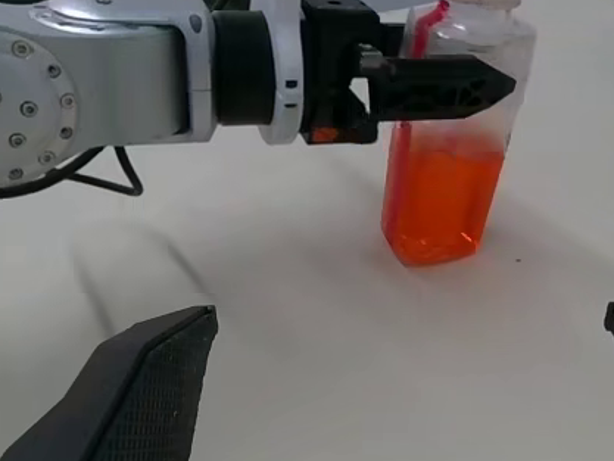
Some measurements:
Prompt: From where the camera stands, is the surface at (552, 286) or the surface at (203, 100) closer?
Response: the surface at (203, 100)

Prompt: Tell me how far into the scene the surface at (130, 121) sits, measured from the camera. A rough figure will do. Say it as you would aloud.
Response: twenty-four centimetres

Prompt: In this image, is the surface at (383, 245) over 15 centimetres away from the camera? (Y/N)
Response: Y

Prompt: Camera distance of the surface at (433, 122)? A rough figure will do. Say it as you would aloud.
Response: twenty-eight centimetres

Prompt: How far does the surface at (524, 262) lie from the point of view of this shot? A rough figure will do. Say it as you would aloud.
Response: thirty-three centimetres

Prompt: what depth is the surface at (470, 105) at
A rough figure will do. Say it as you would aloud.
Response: twenty-six centimetres

